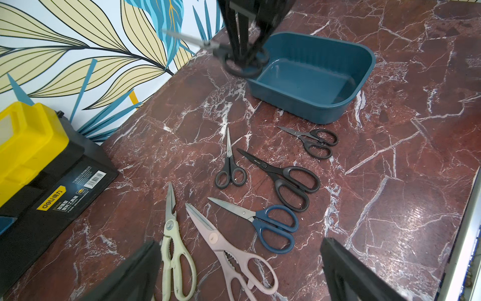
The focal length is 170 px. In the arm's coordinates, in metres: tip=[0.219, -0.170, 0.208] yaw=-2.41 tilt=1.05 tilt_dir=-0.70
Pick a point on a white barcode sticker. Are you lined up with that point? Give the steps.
White barcode sticker: at (99, 174)
Where the gripper would land if it went straight down: (271, 255)
Offset right in the picture ≈ -0.367 m
Offset up in the picture ≈ 0.151 m
Picture right, in the arm's axes = (cos(yaw), sin(yaw)) = (cos(-2.41), sin(-2.41)) = (-0.744, -0.668)
Picture up, in the arm's axes = (-sin(yaw), cos(yaw)) = (0.668, -0.744)
Move = offset right × picture right + offset up × picture up = -0.367 × (-0.744, -0.668) + 0.151 × (0.668, -0.744) = (0.374, 0.133) m
New position = tip + move = (0.219, -0.170) + (0.374, 0.133) = (0.593, -0.037) m
Length of the move = √(0.374² + 0.133²) = 0.397 m
Lined up (within 0.02 m)? 0.397 ≥ 0.02, so no
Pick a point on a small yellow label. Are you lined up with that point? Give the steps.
Small yellow label: at (52, 199)
Where the gripper would land if it went straight down: (271, 255)
Offset right in the picture ≈ -0.414 m
Offset up in the picture ≈ 0.094 m
Picture right, in the arm's axes = (cos(yaw), sin(yaw)) = (cos(-2.41), sin(-2.41)) = (-0.744, -0.668)
Picture up, in the arm's axes = (-sin(yaw), cos(yaw)) = (0.668, -0.744)
Move = offset right × picture right + offset up × picture up = -0.414 × (-0.744, -0.668) + 0.094 × (0.668, -0.744) = (0.371, 0.207) m
New position = tip + move = (0.219, -0.170) + (0.371, 0.207) = (0.590, 0.037) m
Length of the move = √(0.371² + 0.207²) = 0.425 m
Lined up (within 0.02 m)? 0.425 ≥ 0.02, so no
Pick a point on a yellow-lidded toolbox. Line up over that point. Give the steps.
Yellow-lidded toolbox: at (57, 170)
Where the gripper would land if it went straight down: (271, 255)
Offset right in the picture ≈ -0.370 m
Offset up in the picture ≈ 0.128 m
Picture right, in the arm's axes = (cos(yaw), sin(yaw)) = (cos(-2.41), sin(-2.41)) = (-0.744, -0.668)
Picture up, in the arm's axes = (-sin(yaw), cos(yaw)) = (0.668, -0.744)
Move = offset right × picture right + offset up × picture up = -0.370 × (-0.744, -0.668) + 0.128 × (0.668, -0.744) = (0.361, 0.152) m
New position = tip + move = (0.219, -0.170) + (0.361, 0.152) = (0.580, -0.018) m
Length of the move = √(0.361² + 0.152²) = 0.392 m
Lined up to begin with (within 0.02 m)? 0.392 ≥ 0.02, so no
